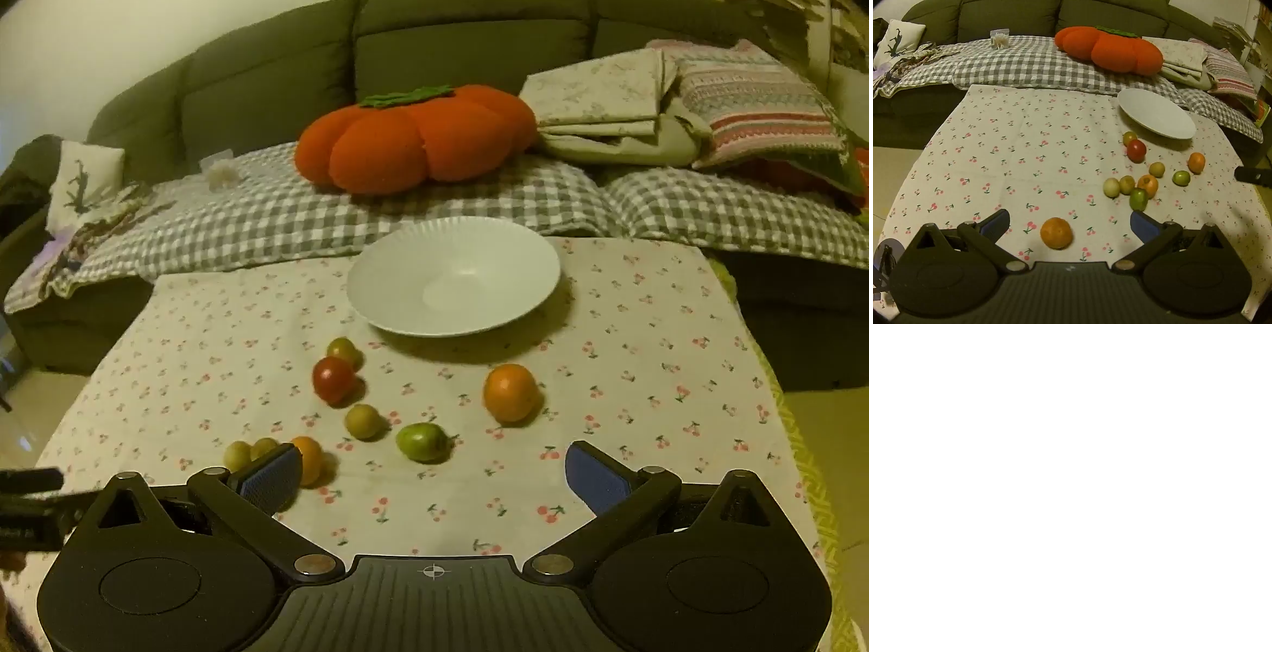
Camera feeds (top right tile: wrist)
The orange fruit near column 1056, row 236 is approximately 3.6 centimeters in width.
The camera sees the empty white plate near column 1157, row 113 at a depth of 44.8 centimeters.
Out of the orange fruit near column 1056, row 236 and the red fruit near column 1136, row 150, closest to the camera is the orange fruit.
